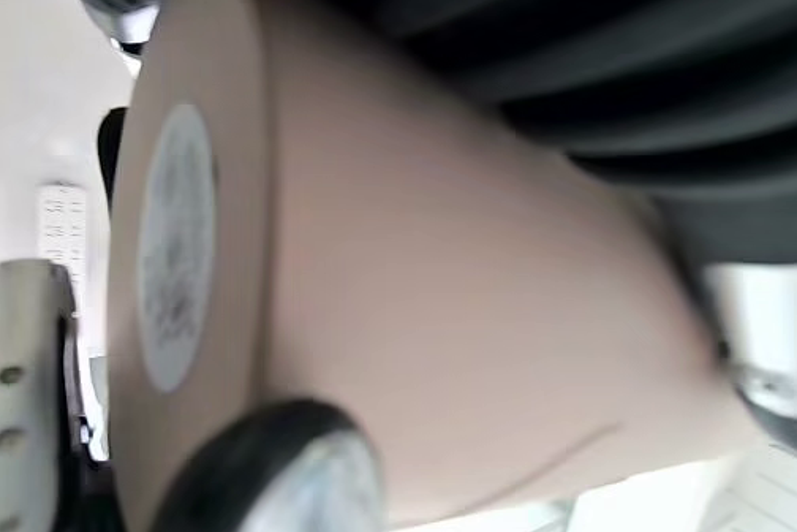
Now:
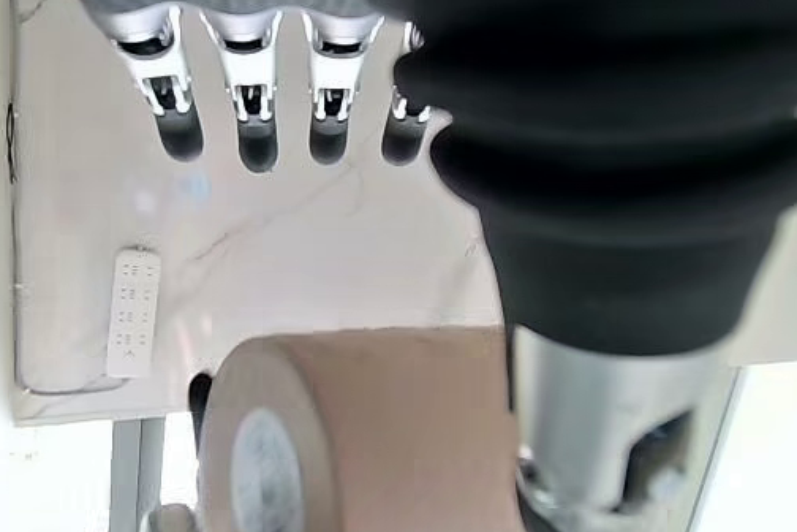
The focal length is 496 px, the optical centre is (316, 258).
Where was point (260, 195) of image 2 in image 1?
hidden
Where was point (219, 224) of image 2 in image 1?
hidden
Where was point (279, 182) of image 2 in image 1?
hidden
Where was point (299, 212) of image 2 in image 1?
hidden
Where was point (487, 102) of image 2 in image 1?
on the gripper
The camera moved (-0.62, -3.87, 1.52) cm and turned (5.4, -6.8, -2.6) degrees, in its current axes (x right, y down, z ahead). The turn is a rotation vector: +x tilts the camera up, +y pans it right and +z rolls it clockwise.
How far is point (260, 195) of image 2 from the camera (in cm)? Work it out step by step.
Same point in image 1: hidden, so can't triangulate
Estimated depth ≈ 85.6 cm
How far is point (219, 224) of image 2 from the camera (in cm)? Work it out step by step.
Same point in image 1: hidden, so can't triangulate
Estimated depth ≈ 84.3 cm
